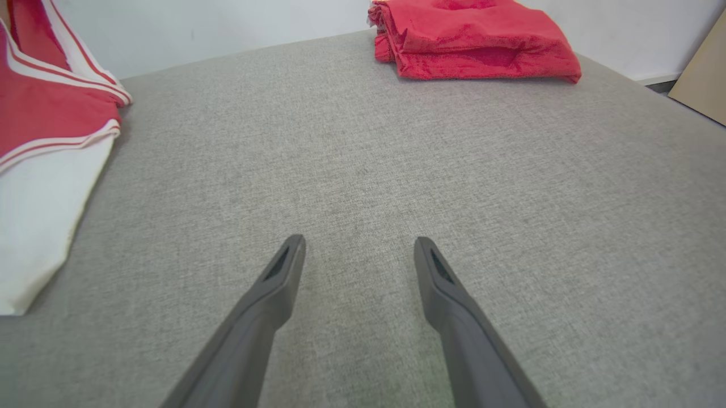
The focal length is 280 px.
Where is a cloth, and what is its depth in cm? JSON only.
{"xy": [450, 38], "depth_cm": 19.5}
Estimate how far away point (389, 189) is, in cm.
14.7
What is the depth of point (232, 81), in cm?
24.3
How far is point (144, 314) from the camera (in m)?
0.113
